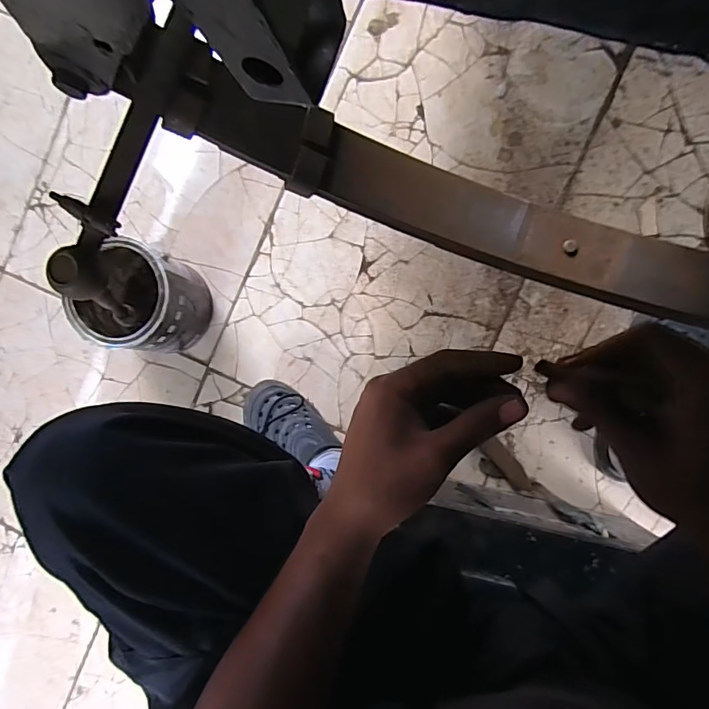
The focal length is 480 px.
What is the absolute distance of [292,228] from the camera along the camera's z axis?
780 mm

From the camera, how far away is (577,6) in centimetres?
18.9

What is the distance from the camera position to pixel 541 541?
50.0 cm

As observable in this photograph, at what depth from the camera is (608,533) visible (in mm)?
562

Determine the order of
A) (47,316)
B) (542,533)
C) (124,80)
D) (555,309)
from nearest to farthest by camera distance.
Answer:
(124,80) < (542,533) < (555,309) < (47,316)

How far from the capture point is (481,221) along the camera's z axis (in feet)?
1.59

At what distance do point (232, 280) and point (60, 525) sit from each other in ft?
1.81

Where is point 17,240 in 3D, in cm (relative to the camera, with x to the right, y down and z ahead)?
(-56.4, -18.7, 81.8)

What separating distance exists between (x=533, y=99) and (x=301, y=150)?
470mm

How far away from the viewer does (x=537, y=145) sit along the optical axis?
0.74 metres

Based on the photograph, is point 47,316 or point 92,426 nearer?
point 92,426

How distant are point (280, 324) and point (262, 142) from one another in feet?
1.21

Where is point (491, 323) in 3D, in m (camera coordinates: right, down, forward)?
(0.210, -0.044, 0.742)

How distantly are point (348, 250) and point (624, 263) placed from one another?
40.8 cm

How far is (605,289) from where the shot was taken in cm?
48.6

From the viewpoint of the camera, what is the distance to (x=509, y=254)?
48.8 centimetres

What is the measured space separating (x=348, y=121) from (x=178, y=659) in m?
0.74

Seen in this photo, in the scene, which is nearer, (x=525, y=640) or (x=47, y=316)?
(x=525, y=640)

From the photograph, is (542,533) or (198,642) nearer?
(198,642)

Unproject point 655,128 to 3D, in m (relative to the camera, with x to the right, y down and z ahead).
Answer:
(0.432, -0.321, 0.722)

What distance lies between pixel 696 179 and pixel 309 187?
594 millimetres

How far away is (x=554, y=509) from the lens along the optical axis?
650 mm

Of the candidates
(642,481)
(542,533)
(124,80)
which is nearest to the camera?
(642,481)
